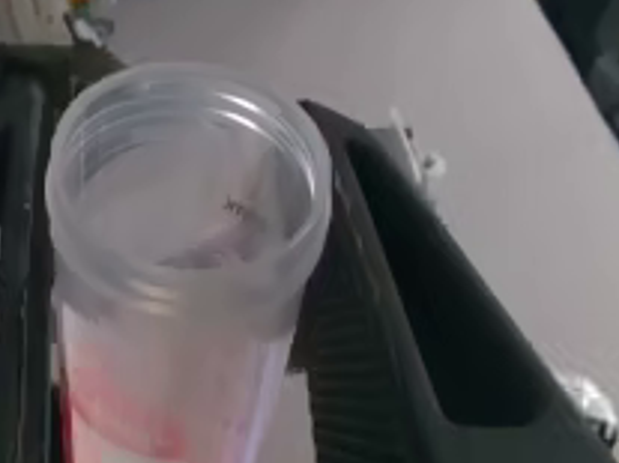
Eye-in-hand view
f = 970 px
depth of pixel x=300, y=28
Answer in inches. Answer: 140.3 in or so.
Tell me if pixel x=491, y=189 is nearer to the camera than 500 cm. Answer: yes
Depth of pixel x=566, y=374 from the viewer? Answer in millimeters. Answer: Roughly 3091 mm from the viewpoint.
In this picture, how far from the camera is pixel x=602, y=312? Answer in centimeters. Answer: It's roughly 317.5 cm from the lens.
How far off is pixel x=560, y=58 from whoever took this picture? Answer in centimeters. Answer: It's 350.7 cm away.
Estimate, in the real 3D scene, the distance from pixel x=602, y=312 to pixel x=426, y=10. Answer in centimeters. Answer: approx 118.3 cm
